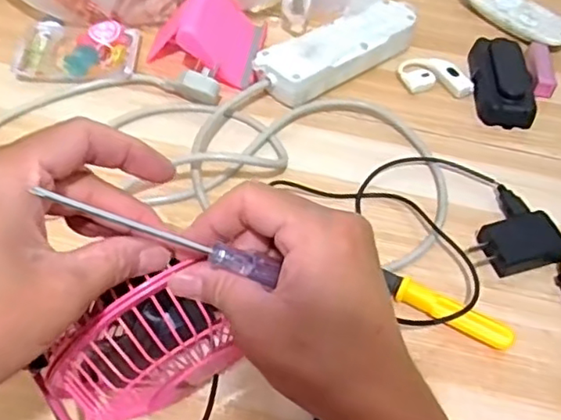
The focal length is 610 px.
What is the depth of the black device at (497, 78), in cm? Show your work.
Edge pixels: (495, 38), (510, 129)
Physical size ≈ 8.6 cm
Size in the image = √((510 − 495)² + (129 − 38)²) = 92 px
Distance = focal length × physical size / size in the image = 610 × 8.6 / 92 = 57.0 cm
